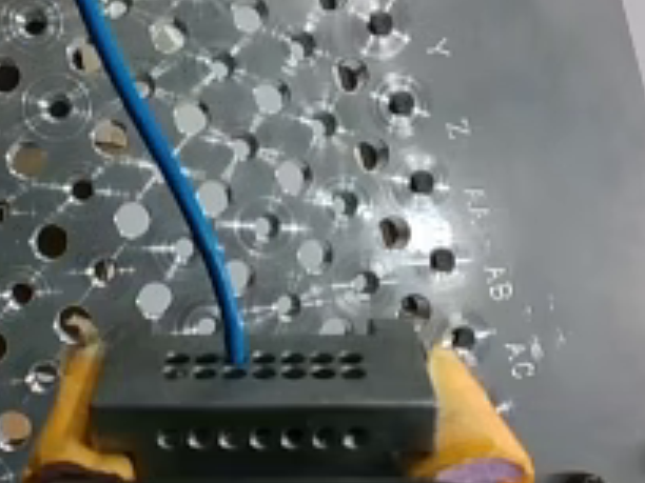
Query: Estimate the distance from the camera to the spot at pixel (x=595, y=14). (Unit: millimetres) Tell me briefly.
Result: 245 millimetres from the camera.
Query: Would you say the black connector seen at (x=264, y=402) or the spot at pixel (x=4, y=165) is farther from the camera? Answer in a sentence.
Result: That would be the spot at pixel (x=4, y=165).
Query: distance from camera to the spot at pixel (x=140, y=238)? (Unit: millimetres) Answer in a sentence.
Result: The depth is 222 millimetres.
